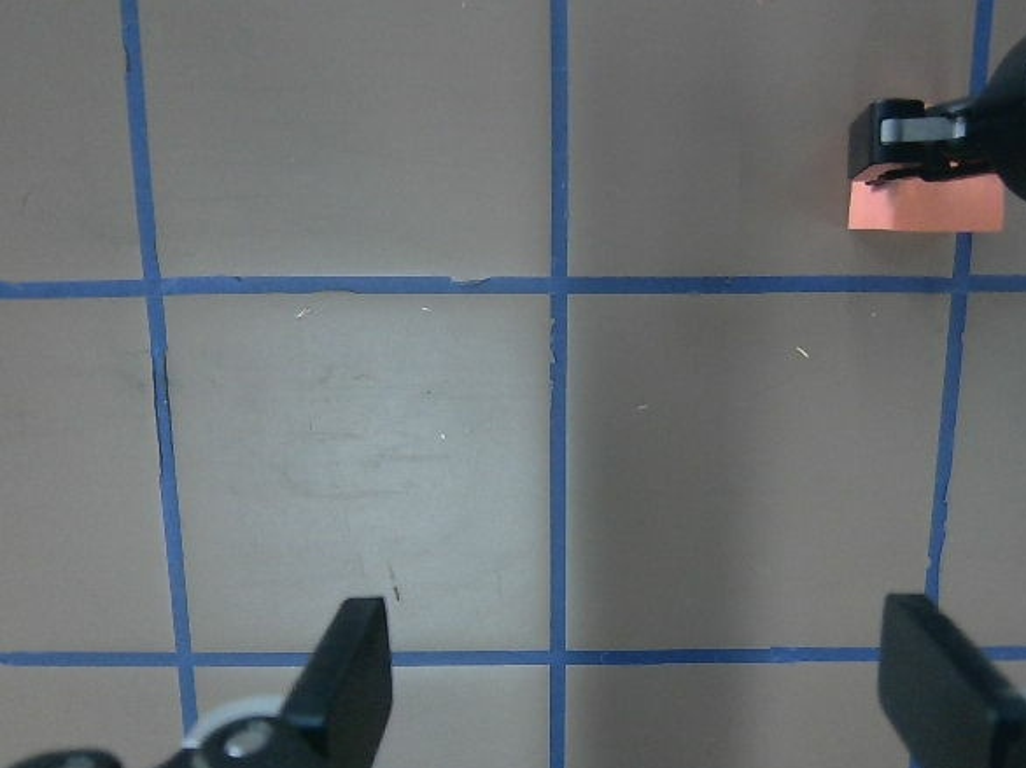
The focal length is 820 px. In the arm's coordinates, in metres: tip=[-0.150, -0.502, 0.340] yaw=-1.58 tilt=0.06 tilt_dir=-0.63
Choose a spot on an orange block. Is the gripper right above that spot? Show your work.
Orange block: pixel (967, 205)
Going straight down, the gripper lands at: (587, 387)
Offset right in the image ≈ 0.200 m
Offset up in the image ≈ 0.101 m
Image right, in the arm's axes = (cos(yaw), sin(yaw)) = (cos(-1.58), sin(-1.58)) = (-0.009, -1.000)
Image up, in the arm's axes = (-sin(yaw), cos(yaw)) = (1.000, -0.009)
Move = offset right × image right + offset up × image up = 0.200 × (-0.009, -1.000) + 0.101 × (1.000, -0.009) = (0.099, -0.201) m
New position = tip + move = (-0.150, -0.502) + (0.099, -0.201) = (-0.051, -0.703) m
Distance to move = √(0.099² + (-0.201)²) = 0.224 m
Lined up (within 0.02 m)? 0.224 ≥ 0.02, so no
